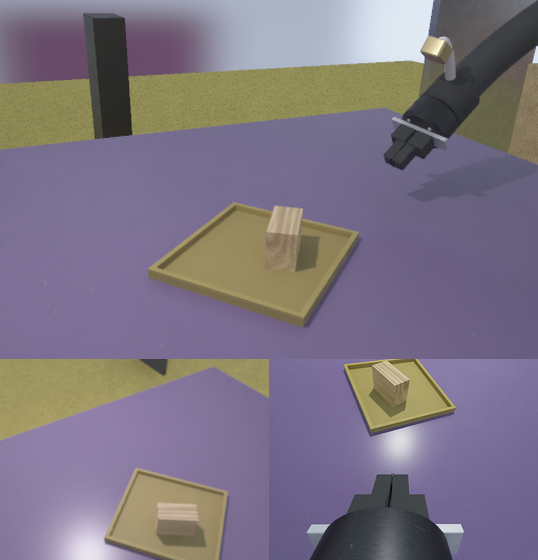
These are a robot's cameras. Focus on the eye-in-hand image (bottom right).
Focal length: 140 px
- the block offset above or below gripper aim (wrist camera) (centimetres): up by 8.6
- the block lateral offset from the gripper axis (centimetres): left by 1.0
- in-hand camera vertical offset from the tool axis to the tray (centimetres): up by 3.7
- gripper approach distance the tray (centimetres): 16.9
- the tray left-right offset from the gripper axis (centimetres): right by 1.6
